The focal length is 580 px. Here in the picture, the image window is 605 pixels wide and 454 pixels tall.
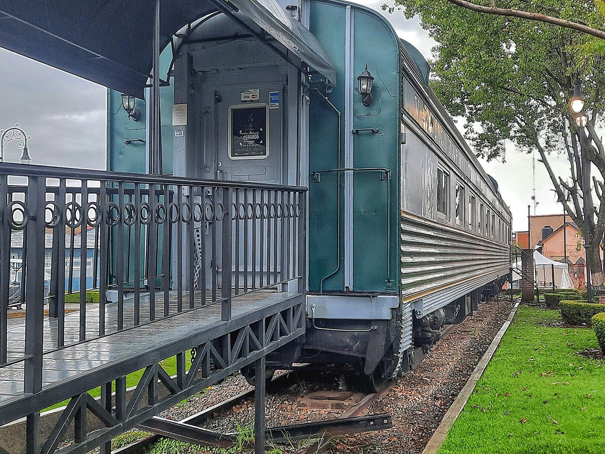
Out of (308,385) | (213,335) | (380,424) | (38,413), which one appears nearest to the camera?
(38,413)

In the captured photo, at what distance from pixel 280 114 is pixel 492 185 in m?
13.2

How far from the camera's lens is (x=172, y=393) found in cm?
372

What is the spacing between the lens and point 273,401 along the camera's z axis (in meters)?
6.56

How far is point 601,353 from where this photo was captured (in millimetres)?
8650

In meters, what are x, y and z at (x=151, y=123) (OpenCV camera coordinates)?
(-1.13, -0.78, 4.49)

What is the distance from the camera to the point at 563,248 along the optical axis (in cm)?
5342

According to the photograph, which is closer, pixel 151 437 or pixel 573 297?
pixel 151 437

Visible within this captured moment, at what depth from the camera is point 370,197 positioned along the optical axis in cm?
551

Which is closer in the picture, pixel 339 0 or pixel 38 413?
pixel 38 413

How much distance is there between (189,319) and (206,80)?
2773 millimetres

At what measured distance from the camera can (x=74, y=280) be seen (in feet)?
50.0

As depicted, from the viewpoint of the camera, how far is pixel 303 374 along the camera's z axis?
24.1 feet

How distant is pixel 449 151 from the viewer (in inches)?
352

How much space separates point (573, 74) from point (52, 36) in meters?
12.3

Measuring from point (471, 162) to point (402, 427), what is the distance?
732 centimetres

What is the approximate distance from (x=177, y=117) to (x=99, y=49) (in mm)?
927

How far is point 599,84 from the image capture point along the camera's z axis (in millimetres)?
13739

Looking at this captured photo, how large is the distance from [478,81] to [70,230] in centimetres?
1350

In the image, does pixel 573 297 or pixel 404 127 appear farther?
pixel 573 297

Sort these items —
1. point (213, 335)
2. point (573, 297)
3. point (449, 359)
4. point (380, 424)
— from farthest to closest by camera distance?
point (573, 297), point (449, 359), point (380, 424), point (213, 335)

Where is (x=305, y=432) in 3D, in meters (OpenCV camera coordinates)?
(0.03, 1.86, 5.22)

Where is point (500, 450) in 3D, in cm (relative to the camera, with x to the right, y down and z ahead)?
(163, 184, 464)
